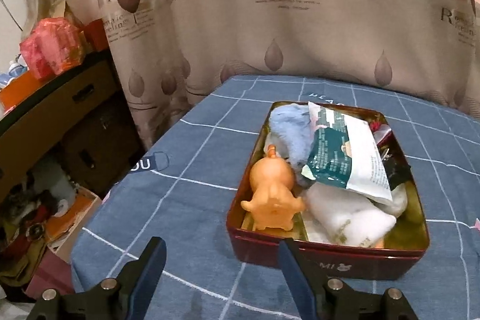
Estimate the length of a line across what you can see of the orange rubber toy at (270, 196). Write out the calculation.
Physical size ≈ 7.2 cm
Opposite edges: (254, 163), (288, 230)
Size in pixels = √((288 - 254)² + (230 - 163)²) = 75 px
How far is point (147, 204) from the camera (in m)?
0.267
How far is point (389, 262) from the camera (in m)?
0.124
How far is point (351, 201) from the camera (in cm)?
15.4
